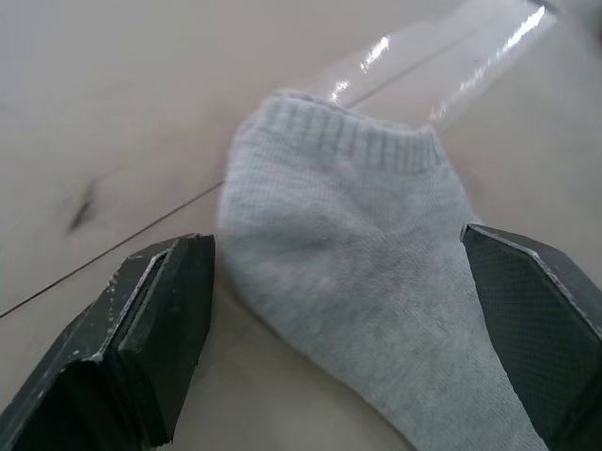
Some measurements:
How far back from the lens is pixel 50,295? 0.085m.
How far back from the lens is pixel 70,229? 0.094m.
How far back from the lens is pixel 317,63? 0.168m.
How far back from the lens is pixel 344,362? 0.096m.
How far back from the lens is pixel 386,380? 0.098m.
How far back from the lens is pixel 164,261? 0.073m.
If I'm looking through this camera, how far away is pixel 323,411? 0.093m.
